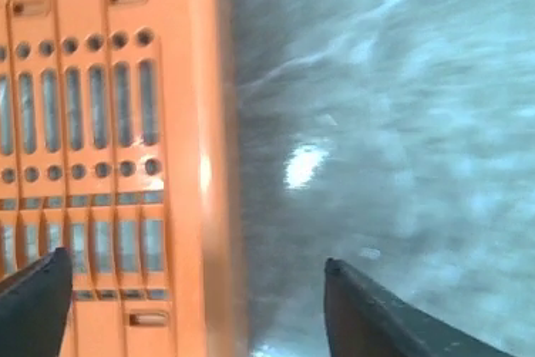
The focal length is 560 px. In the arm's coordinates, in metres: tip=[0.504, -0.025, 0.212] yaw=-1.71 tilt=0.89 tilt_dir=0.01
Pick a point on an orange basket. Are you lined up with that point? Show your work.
Orange basket: pixel (22, 142)
Going straight down, the gripper lands at: (228, 252)
Gap right in the picture ≈ -0.154 m
Gap up in the picture ≈ 0.053 m
Picture right, in the arm's axes = (cos(yaw), sin(yaw)) = (cos(-1.71), sin(-1.71)) = (-0.139, -0.990)
Picture up, in the arm's axes = (-sin(yaw), cos(yaw)) = (0.990, -0.139)
Move = gap right · picture right + gap up · picture up = -0.154 · (-0.139, -0.990) + 0.053 · (0.990, -0.139) = (0.074, 0.145) m
Target = tip + move = (0.504, -0.025) + (0.074, 0.145) = (0.578, 0.120) m
Distance to move = √(0.074² + 0.145²) = 0.163 m
Lined up (within 0.02 m)? 0.163 ≥ 0.02, so no
